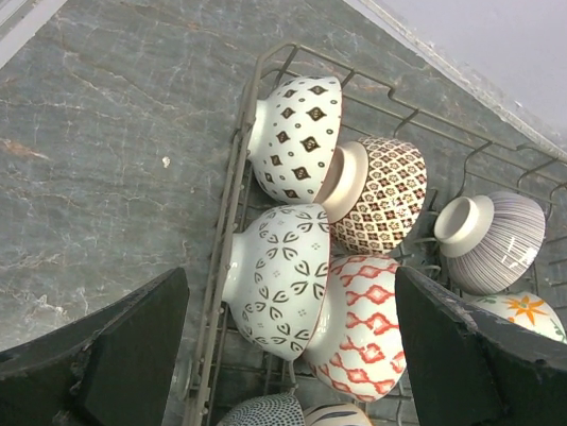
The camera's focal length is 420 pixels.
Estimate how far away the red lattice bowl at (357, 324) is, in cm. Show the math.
True size ≈ 10.2 cm
Edge pixels: (344, 393), (385, 258)
Size in pixels = sqrt((385 - 344)^2 + (393 - 258)^2) = 141 px
Depth = focal length * true size / size in pixels = 420 * 10.2 / 141 = 30.4 cm
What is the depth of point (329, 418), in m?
0.277
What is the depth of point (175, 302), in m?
0.133
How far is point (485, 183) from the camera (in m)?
0.542
